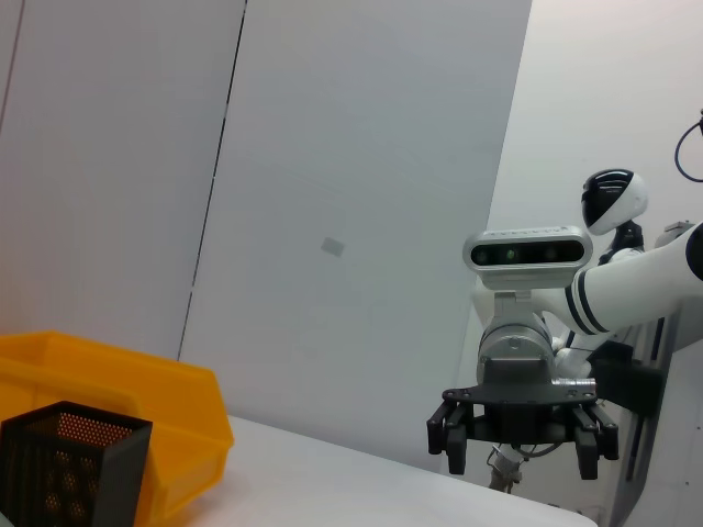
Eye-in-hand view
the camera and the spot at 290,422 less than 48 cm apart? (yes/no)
No
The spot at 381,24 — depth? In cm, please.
93.7 cm
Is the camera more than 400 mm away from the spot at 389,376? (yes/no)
Yes
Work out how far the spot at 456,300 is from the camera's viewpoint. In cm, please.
91.0 cm
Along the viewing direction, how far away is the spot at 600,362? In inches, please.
75.9 in
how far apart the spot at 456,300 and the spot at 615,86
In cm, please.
190.5 cm
